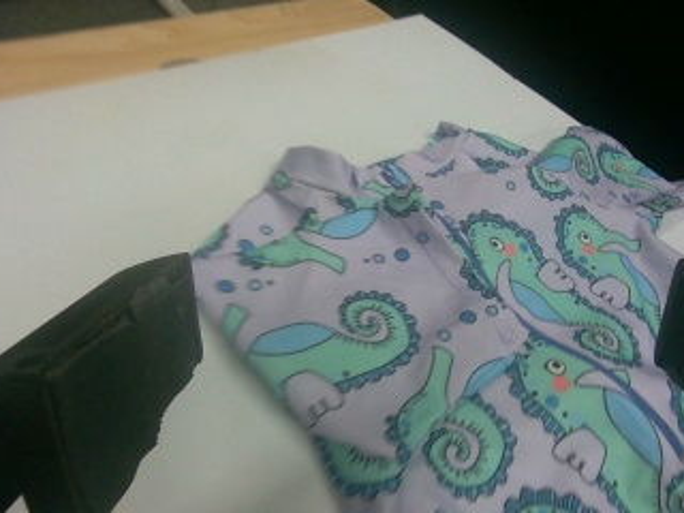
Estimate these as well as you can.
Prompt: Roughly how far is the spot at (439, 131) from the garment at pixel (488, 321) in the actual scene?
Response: 6.7 inches

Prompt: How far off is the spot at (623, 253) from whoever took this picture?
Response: 11.1 inches

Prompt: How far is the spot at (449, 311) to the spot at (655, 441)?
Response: 4.3 inches

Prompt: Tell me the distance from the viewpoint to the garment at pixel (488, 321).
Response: 8.8 inches

